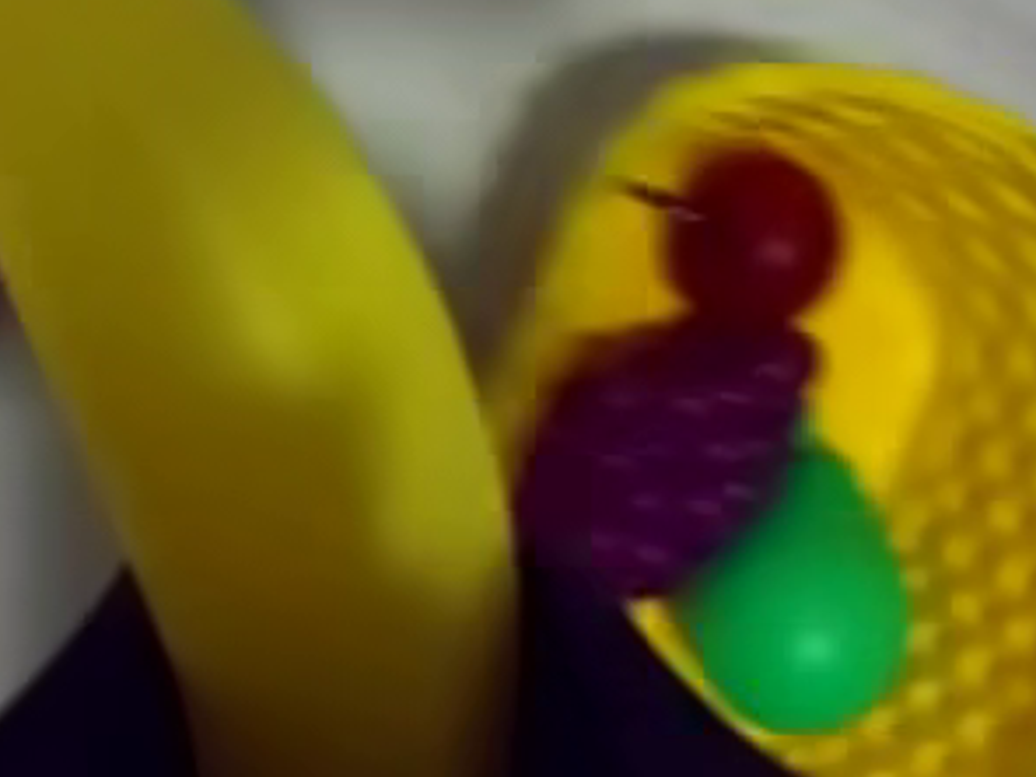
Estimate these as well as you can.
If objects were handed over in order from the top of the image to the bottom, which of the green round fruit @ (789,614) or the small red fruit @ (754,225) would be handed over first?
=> the small red fruit
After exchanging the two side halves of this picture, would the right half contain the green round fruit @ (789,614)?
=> no
